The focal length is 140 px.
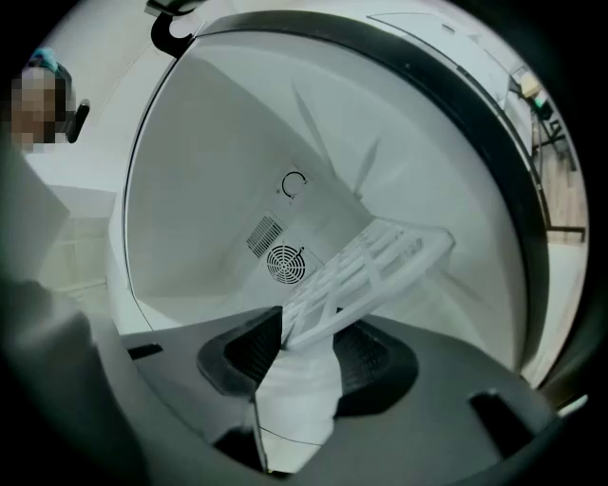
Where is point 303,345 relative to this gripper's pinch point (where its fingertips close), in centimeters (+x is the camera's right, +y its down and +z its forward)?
(0.7, 2.2, -1.7)

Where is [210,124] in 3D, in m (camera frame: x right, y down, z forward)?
(-0.084, -0.103, 0.094)

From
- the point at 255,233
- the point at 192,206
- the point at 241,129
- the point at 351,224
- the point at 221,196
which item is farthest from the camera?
the point at 255,233

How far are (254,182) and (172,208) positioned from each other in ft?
0.405

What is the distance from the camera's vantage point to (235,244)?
0.976 ft

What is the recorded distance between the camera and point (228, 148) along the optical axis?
0.430 feet

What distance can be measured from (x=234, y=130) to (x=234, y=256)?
25.7cm

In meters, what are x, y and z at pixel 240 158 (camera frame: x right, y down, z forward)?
(-0.078, -0.102, 0.155)

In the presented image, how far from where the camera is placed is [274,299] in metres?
0.297

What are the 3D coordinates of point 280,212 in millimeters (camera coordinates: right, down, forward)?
(-41, -50, 252)

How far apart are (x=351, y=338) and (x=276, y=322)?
0.178ft

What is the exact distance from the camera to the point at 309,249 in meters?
0.249

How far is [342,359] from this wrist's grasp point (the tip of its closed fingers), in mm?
60

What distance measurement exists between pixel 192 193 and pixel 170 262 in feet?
0.443

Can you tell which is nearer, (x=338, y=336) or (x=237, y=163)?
(x=338, y=336)

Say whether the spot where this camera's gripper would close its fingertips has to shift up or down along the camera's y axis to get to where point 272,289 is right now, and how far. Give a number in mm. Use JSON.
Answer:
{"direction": "down", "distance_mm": 51}

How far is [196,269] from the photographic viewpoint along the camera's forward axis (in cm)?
25.6

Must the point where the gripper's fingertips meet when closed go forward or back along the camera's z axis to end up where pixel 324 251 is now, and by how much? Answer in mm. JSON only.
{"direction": "forward", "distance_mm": 136}

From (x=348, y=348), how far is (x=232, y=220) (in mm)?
258

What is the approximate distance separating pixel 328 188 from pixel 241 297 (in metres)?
0.312

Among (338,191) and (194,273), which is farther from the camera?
(194,273)

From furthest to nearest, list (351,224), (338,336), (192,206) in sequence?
(351,224)
(192,206)
(338,336)

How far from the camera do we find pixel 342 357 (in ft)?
0.312

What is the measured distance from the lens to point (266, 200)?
0.832 ft

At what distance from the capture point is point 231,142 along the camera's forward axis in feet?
0.420

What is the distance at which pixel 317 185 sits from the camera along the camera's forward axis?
224 millimetres

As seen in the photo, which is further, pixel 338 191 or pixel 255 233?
pixel 255 233
